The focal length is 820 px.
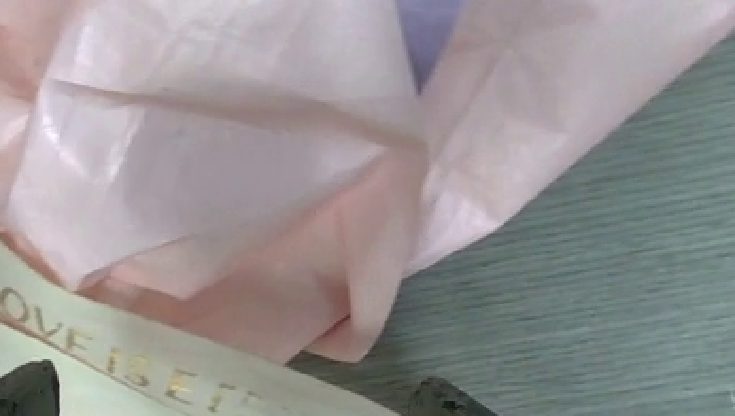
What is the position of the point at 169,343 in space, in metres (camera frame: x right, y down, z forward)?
(-0.046, 0.031, 0.183)

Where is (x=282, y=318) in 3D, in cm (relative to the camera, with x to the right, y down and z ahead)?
(-2.3, 2.9, 21.1)

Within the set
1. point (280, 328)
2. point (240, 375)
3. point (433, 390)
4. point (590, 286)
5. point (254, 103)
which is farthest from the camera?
point (590, 286)

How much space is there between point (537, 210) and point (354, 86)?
96mm

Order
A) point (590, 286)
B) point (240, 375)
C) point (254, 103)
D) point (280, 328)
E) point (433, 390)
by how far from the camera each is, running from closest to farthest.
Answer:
point (433, 390), point (254, 103), point (240, 375), point (280, 328), point (590, 286)

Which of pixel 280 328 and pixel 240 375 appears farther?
pixel 280 328

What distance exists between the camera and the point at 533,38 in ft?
0.630

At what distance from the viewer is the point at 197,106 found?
166mm

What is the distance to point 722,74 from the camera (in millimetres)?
236

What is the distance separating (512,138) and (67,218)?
10.7cm

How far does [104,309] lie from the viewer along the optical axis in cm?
18.0

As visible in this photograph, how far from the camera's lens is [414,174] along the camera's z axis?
179mm

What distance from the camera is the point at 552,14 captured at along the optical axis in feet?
0.614

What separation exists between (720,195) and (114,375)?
16.7 centimetres

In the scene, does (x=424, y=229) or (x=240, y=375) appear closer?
(x=240, y=375)

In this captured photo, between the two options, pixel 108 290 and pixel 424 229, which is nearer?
pixel 108 290

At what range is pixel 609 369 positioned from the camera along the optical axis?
23.7cm

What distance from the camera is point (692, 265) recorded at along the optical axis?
0.774 ft

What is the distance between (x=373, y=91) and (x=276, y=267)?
0.201ft

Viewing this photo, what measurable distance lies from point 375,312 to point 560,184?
0.072 m

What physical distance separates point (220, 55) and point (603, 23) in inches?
3.32

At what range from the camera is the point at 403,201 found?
0.601 ft

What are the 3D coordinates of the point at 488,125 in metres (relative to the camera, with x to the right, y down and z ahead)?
(0.028, -0.019, 0.206)
